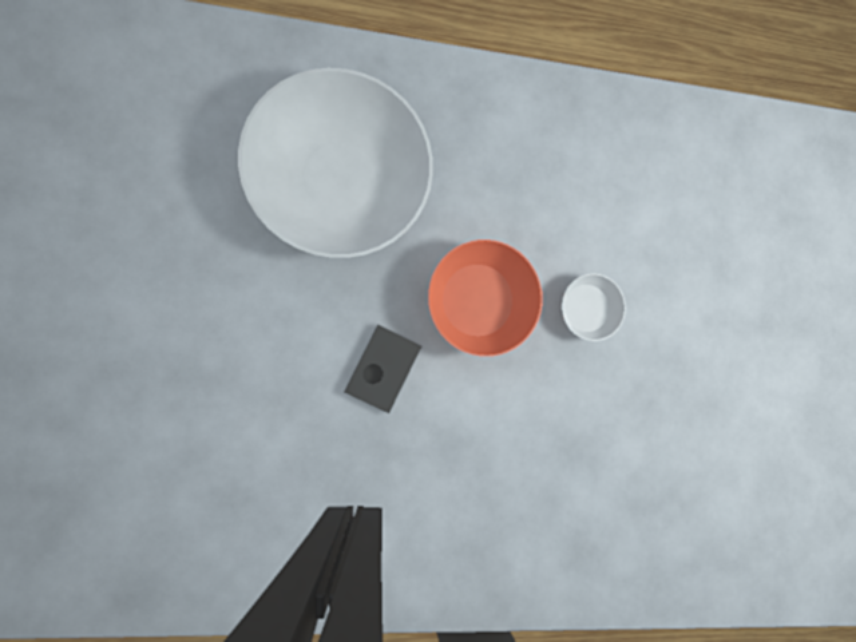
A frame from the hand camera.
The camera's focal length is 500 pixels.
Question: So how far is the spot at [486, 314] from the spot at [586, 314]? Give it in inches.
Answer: 4.2 inches

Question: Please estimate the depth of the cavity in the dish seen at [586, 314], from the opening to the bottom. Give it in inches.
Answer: 0.6 inches

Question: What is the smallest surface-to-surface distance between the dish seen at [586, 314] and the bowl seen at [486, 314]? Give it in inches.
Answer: 1.2 inches

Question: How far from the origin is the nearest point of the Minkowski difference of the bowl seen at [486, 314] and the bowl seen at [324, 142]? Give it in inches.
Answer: 1.6 inches

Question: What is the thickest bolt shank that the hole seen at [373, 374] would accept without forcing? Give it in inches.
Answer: 0.8 inches

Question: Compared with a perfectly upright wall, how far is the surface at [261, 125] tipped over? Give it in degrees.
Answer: 30°

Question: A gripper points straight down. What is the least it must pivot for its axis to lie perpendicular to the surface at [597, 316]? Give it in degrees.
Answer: 0°

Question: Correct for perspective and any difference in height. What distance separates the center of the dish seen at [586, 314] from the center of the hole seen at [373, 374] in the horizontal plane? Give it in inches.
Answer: 9.0 inches

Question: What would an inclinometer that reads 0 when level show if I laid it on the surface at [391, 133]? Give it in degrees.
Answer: 42°

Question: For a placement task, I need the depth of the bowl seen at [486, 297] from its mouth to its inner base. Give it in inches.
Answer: 1.3 inches

